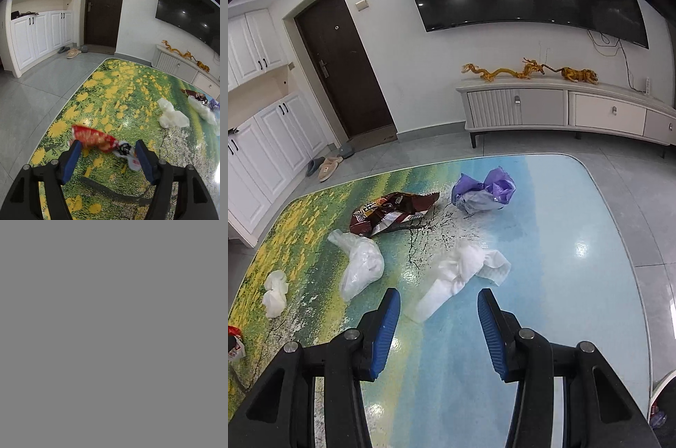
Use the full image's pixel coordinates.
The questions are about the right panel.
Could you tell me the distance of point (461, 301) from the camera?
16.1cm

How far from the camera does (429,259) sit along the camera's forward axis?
19.7 centimetres

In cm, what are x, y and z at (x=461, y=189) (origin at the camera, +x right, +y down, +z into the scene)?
(0.9, -3.5, 21.2)

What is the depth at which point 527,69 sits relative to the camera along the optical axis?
992 millimetres

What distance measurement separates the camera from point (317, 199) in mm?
348

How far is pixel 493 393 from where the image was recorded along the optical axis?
10.7cm

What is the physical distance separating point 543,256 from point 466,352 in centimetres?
10.3

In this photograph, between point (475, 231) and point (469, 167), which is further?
point (469, 167)

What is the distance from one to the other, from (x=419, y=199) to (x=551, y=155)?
0.20 meters

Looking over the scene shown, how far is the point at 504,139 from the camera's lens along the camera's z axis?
52.15 inches

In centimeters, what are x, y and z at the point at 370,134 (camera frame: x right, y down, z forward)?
(-91.1, -104.1, 214.1)

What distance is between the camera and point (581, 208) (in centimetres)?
19.8

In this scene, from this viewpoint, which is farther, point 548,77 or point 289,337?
point 548,77

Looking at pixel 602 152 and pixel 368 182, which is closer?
pixel 368 182

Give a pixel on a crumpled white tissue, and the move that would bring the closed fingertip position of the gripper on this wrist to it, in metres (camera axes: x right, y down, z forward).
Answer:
(459, 272), offset (0.013, -0.009, 0.034)

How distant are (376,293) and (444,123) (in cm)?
156.4

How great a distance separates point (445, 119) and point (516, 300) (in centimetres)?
157.2

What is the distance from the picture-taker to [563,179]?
0.23m
